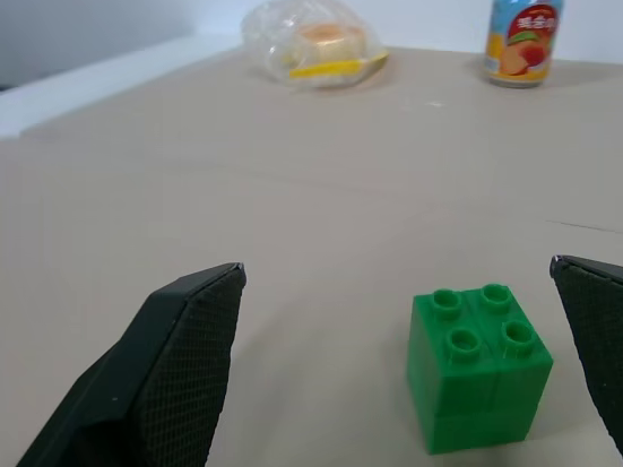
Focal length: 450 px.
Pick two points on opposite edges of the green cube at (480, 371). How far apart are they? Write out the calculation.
True span ≈ 4.9 cm
Edges: (468, 289), (492, 446)
Apparent span = √((492 − 468)² + (446 − 289)²) = 159 px
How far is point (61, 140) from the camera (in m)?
0.37
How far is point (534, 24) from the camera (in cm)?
41.1
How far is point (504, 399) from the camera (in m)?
0.13
